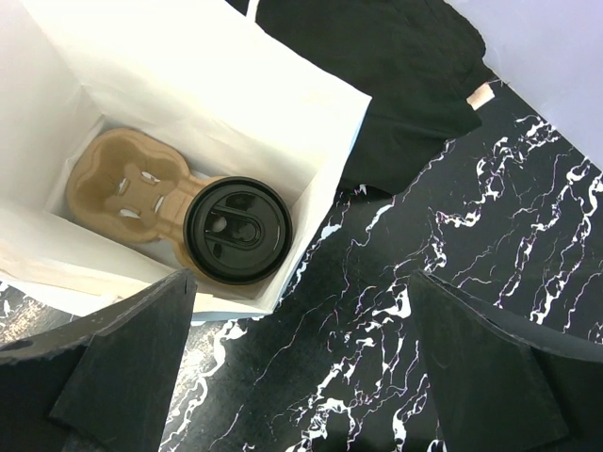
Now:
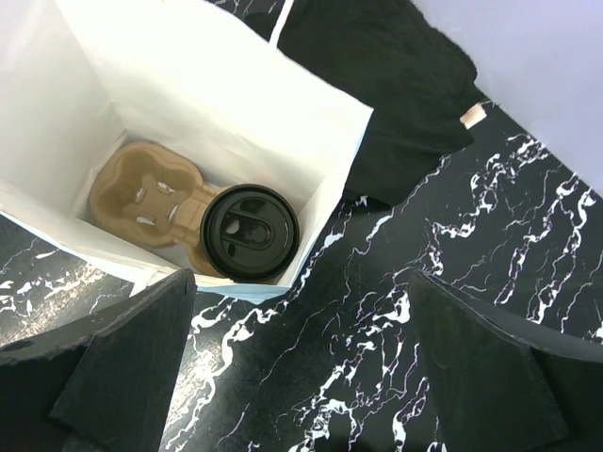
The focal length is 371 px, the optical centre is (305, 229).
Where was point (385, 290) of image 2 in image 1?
[386, 284]
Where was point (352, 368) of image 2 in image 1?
[351, 366]
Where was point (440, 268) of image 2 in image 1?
[443, 260]
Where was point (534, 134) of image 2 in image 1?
[544, 115]
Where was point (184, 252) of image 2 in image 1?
[170, 249]
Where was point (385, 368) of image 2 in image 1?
[385, 365]
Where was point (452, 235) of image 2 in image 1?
[456, 225]
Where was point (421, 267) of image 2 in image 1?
[423, 260]
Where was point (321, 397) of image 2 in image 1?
[319, 396]
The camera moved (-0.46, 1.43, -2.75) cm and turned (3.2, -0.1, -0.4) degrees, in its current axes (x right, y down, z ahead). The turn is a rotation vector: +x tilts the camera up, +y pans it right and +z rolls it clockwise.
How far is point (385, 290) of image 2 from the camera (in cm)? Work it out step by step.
In image 1: (386, 284)
Lens distortion: small
With the camera's turn undone = (386, 284) rotated by (-3.2, 0.1, 0.4) degrees = (387, 306)
Shift in y = 306 - 290 = 16 px
Pixels from centre = 306 - 229 = 77 px
Depth = (focal length * move down - pixels from centre * move ahead) / shift = (371 * 1.43 - 77 * (-2.75)) / 16 = (530.53 - (-211.75)) / 16 = 742.28 / 16 = 46.4 cm
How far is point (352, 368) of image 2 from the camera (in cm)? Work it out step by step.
In image 1: (351, 366)
Lens distortion: small
With the camera's turn undone = (351, 366) rotated by (-3.2, 0.1, 0.4) degrees = (352, 390)
Shift in y = 390 - 368 = 22 px
Pixels from centre = 390 - 229 = 161 px
Depth = (focal length * move down - pixels from centre * move ahead) / shift = (371 * 1.43 - 161 * (-2.75)) / 22 = (530.53 - (-442.75)) / 22 = 973.28 / 22 = 44.2 cm
